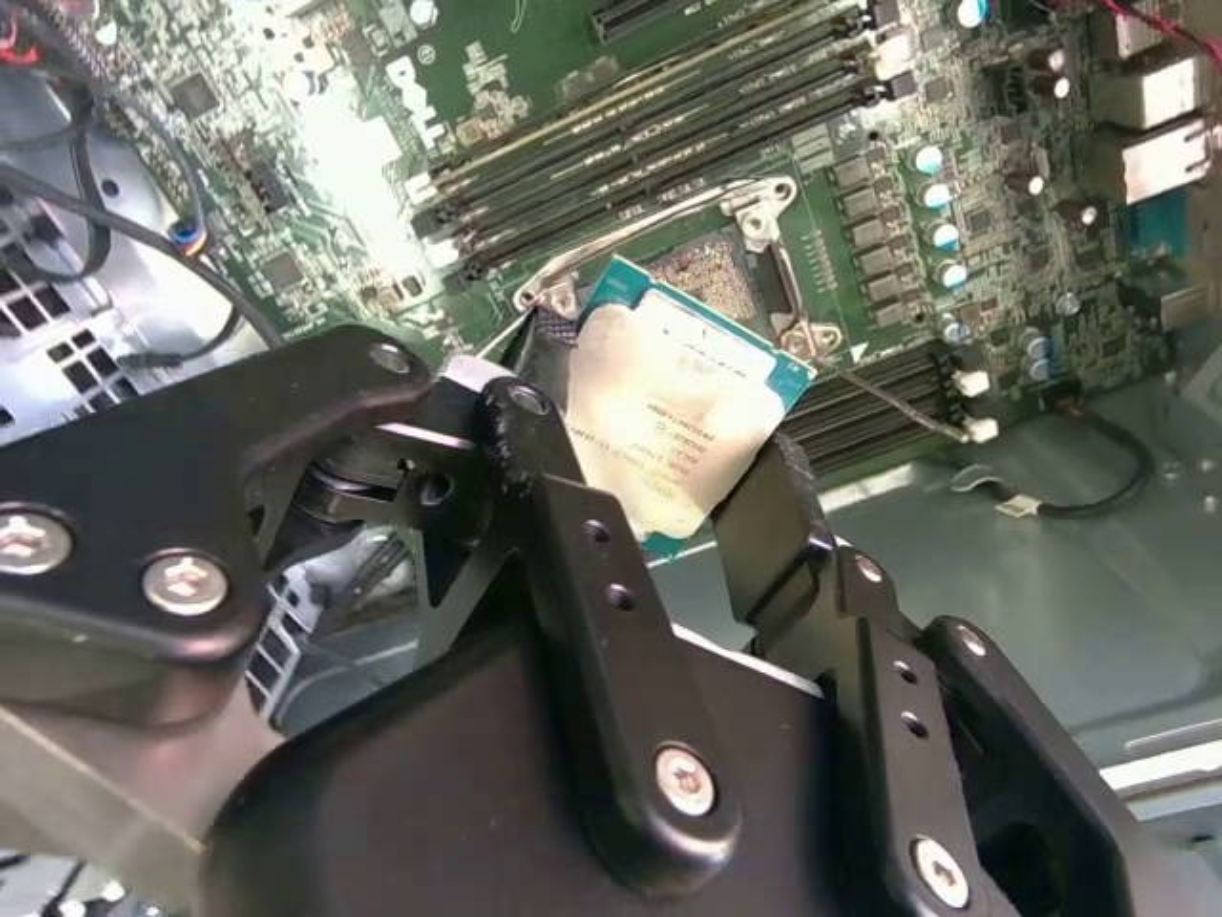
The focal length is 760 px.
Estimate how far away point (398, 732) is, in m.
0.063
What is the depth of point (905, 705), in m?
0.089
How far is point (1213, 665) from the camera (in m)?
0.183
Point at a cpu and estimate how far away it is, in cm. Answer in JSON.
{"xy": [671, 432], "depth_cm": 14.8}
